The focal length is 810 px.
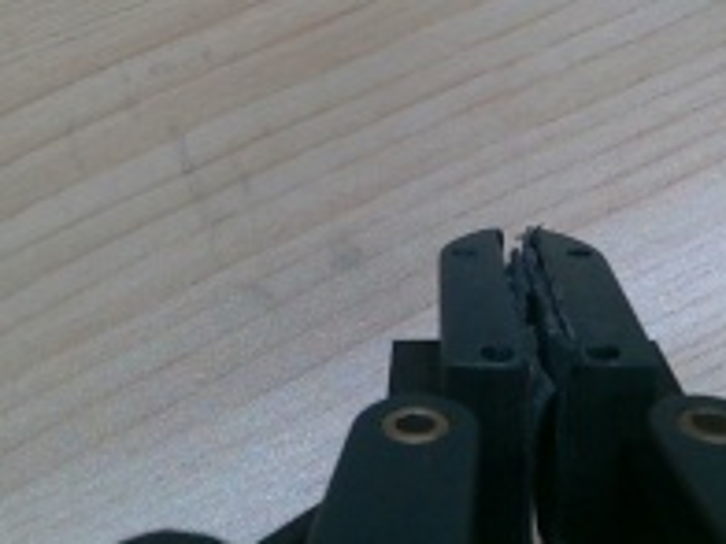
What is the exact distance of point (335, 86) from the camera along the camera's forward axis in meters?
0.157

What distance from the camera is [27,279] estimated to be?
0.489 feet

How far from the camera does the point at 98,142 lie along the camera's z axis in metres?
0.159

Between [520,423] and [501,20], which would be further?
[501,20]

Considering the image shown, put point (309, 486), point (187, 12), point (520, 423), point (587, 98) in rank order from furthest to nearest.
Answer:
point (187, 12) → point (587, 98) → point (309, 486) → point (520, 423)

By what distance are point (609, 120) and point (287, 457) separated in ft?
0.273

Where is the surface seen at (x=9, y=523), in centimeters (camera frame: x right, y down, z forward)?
(-5.5, 4.0, 13.2)

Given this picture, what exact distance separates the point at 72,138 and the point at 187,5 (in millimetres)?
37

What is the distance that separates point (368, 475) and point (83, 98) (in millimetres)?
124

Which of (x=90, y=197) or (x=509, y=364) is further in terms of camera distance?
(x=90, y=197)

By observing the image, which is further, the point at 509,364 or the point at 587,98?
the point at 587,98

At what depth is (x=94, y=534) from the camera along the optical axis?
130 mm

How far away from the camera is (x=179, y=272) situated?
14.6cm

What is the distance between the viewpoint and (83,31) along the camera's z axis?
0.170 meters

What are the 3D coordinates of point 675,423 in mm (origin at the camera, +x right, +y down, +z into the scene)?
(28, 14, 70)

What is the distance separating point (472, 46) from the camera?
0.513ft

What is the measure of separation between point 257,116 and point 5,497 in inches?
3.10

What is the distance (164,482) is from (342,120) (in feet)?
0.235

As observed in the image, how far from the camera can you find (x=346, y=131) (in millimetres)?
152

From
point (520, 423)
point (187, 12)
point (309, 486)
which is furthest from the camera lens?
point (187, 12)

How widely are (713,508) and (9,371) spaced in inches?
4.72

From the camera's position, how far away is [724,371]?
12.6cm

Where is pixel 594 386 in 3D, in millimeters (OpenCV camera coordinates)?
(22, 11, 76)
